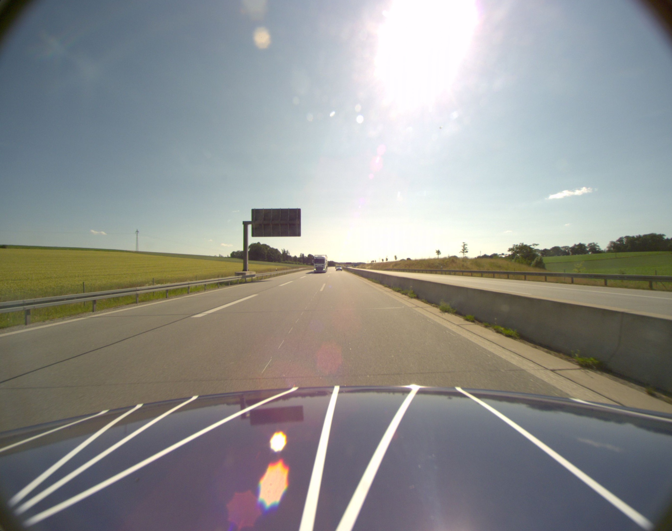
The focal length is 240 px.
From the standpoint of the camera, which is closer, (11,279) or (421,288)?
(421,288)

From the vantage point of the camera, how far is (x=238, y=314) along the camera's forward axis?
28.1 feet

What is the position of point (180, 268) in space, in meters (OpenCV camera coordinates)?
(-36.88, 0.15, 55.44)

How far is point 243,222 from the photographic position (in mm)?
32606

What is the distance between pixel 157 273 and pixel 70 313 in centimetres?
3665

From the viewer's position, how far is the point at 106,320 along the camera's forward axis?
8153 millimetres

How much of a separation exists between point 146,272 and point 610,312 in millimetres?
56272

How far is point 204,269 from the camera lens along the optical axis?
54694 mm

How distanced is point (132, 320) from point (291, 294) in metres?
7.32

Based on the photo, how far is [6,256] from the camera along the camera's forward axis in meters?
65.3

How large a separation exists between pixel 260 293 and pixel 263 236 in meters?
19.8

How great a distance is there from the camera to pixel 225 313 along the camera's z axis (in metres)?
8.82

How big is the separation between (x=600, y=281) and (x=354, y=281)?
17526 mm

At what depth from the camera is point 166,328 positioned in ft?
22.2

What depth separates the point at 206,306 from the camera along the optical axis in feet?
35.0

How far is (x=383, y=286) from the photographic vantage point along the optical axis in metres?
16.9

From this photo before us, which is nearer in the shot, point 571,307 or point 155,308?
point 571,307

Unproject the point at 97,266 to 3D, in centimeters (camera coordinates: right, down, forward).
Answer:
(-5412, -33, 5318)

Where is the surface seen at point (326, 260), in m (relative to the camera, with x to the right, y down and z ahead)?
(-2.43, -1.58, 51.84)

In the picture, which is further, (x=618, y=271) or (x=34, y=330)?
(x=618, y=271)

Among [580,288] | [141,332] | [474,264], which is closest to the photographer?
[141,332]

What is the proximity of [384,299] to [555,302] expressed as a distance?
23.8ft

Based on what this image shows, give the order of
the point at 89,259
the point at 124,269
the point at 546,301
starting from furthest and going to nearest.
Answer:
the point at 89,259, the point at 124,269, the point at 546,301
